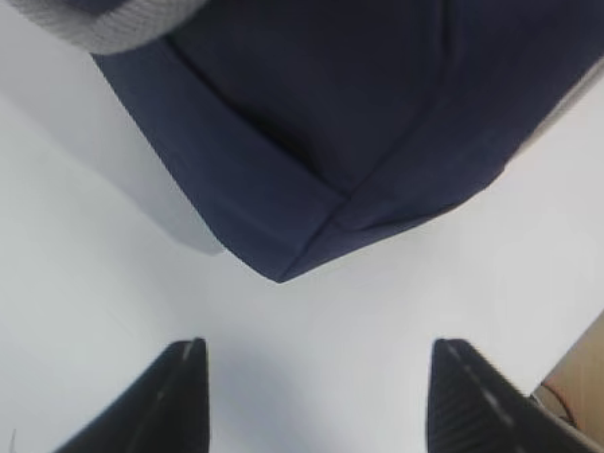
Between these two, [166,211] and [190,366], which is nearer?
[190,366]

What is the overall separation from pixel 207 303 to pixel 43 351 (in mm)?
72

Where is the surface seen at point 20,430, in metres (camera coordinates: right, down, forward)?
(-0.117, 0.085, 0.280)

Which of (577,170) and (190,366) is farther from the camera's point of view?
(577,170)

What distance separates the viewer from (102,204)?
0.296 meters

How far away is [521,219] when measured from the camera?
0.355 metres

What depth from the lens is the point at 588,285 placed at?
36.4 centimetres

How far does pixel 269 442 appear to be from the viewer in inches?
12.16

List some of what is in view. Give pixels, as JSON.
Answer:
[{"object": "navy lunch bag", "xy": [389, 74]}]

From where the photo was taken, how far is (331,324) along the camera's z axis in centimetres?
32.1

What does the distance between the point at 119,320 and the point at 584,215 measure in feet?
0.829

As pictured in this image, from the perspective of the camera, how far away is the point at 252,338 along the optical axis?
0.310 m

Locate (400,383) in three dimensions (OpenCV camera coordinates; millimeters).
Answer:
(48, 78, 328)

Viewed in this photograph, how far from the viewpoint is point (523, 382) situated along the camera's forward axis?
346 millimetres

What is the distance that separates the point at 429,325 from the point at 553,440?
0.835 ft

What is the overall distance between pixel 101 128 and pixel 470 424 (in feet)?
0.800

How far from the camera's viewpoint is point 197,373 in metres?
0.107
